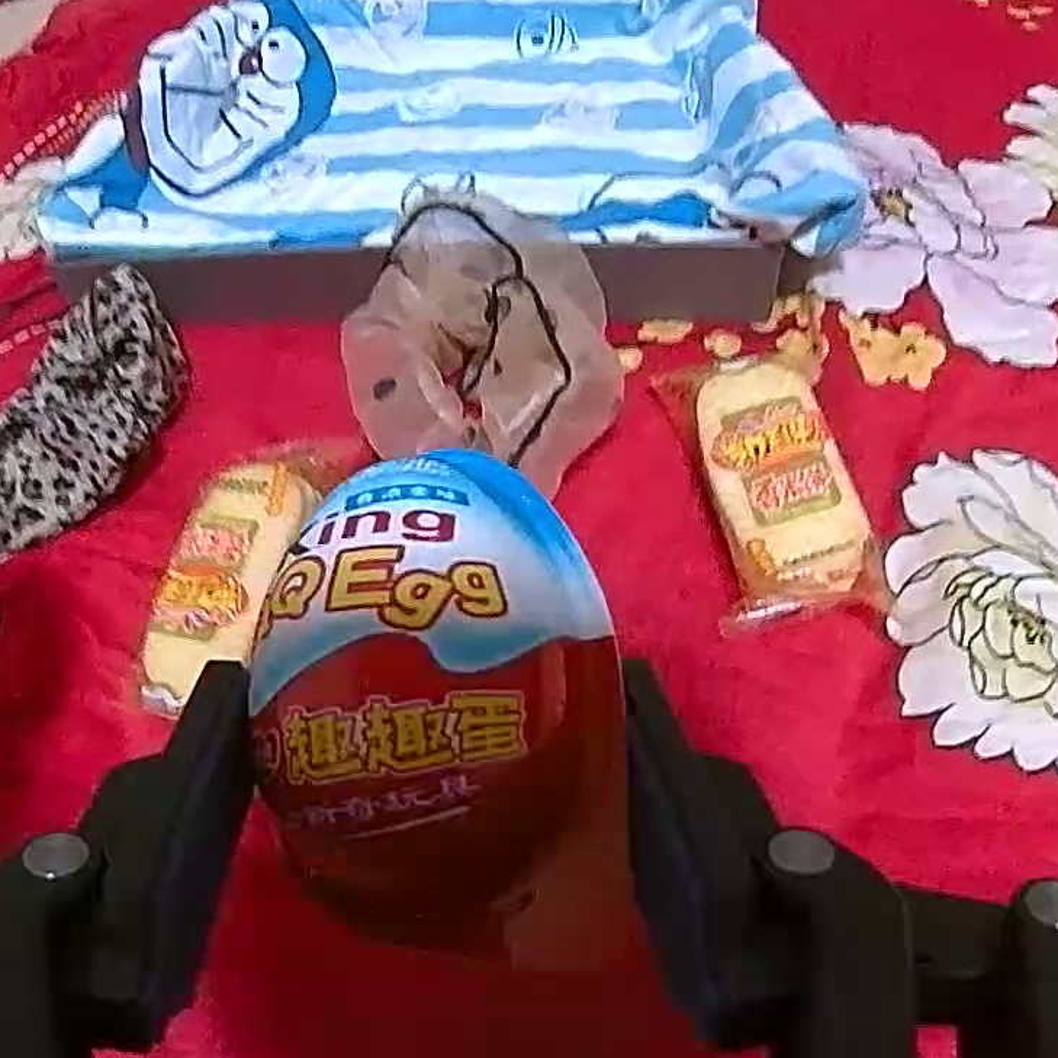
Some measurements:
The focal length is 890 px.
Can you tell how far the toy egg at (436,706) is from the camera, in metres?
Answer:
It's roughly 0.094 metres from the lens.
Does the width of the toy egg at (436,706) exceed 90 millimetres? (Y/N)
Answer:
N
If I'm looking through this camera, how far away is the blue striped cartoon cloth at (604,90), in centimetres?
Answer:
Depth: 42.5 centimetres.
